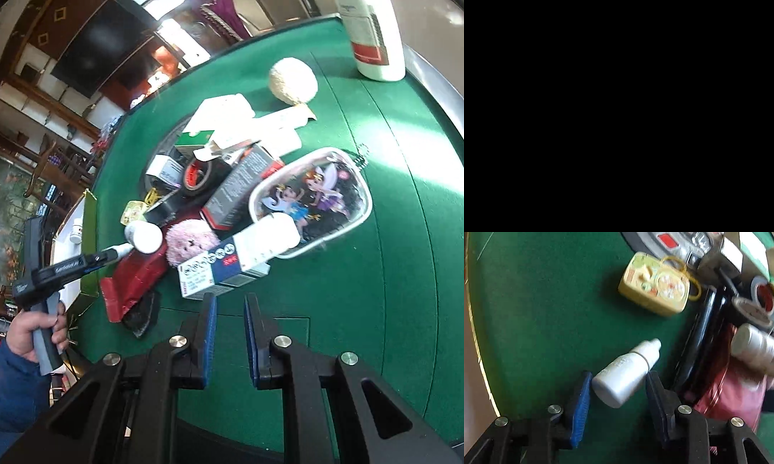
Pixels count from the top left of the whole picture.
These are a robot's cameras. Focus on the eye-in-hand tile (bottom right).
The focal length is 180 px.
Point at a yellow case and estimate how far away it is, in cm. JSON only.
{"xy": [654, 286], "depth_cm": 15.1}
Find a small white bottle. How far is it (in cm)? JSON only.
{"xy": [625, 375], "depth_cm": 10.0}
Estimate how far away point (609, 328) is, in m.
0.152
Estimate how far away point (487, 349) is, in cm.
12.2
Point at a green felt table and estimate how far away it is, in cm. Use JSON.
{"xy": [547, 289], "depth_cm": 14.9}
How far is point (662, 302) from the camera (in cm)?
15.0
